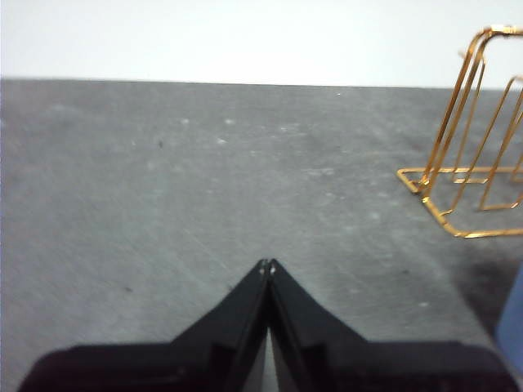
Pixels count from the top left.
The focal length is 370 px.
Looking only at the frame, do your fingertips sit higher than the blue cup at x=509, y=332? yes
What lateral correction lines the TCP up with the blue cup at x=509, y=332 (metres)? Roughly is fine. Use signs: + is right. 0.16
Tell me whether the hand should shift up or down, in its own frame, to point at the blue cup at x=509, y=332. down
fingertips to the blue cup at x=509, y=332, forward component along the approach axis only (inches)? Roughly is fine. 3
